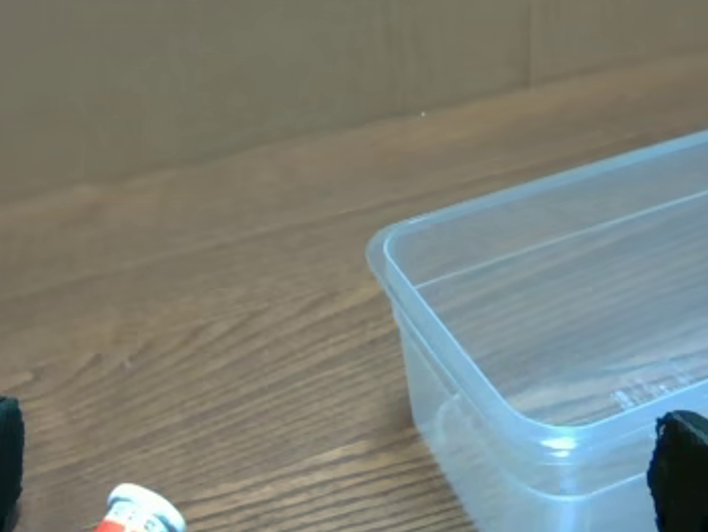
Question: What lateral offset do the fingertips have to make up to be aligned with the container at 700,277 in centimetres?
Answer: I'd say 20.0 cm right.

Question: Moving forward 10 cm along where it's aimed, does the hand stay short of the container at 700,277?
Answer: Yes.

